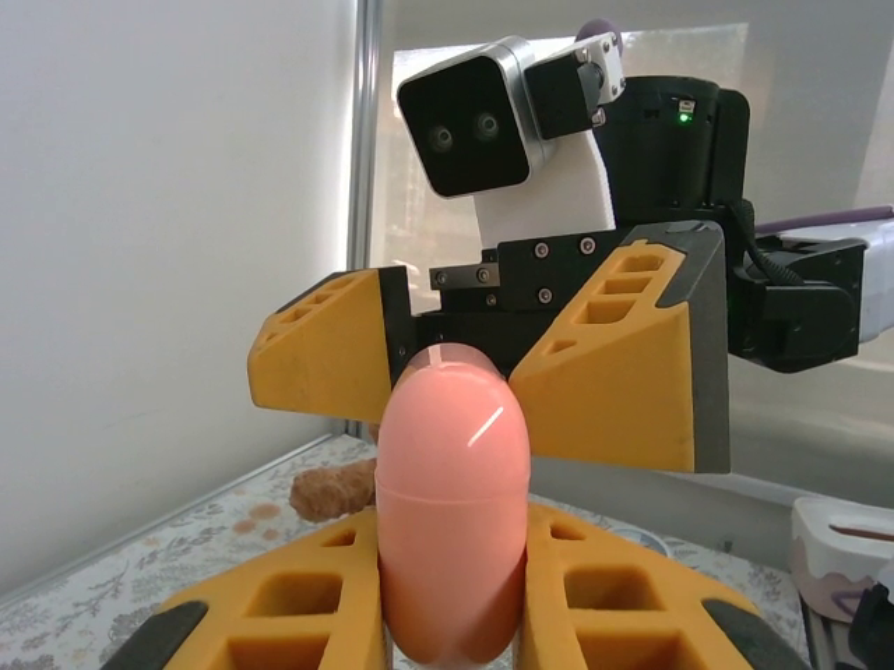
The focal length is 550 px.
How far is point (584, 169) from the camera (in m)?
0.18
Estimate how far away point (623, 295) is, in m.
0.12
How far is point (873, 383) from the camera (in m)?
0.71
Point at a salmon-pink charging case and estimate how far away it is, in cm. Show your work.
Location: (454, 454)
Edge pixels: (377, 506), (527, 506)
Span in pixels = 527 - 377 = 150 px
Physical span: about 2.0 cm
Depth = focal length * physical span / span in pixels = 550 * 2.0 / 150 = 7.3 cm
